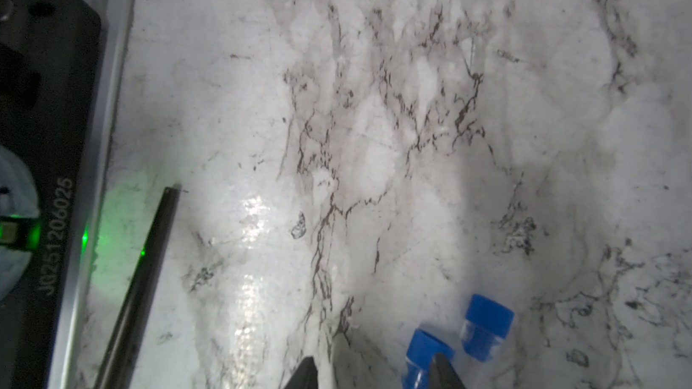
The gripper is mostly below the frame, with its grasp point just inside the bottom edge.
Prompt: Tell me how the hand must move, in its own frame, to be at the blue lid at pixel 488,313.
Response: To get to the blue lid at pixel 488,313: 4.8 cm right, 0.5 cm up and 2.0 cm forward.

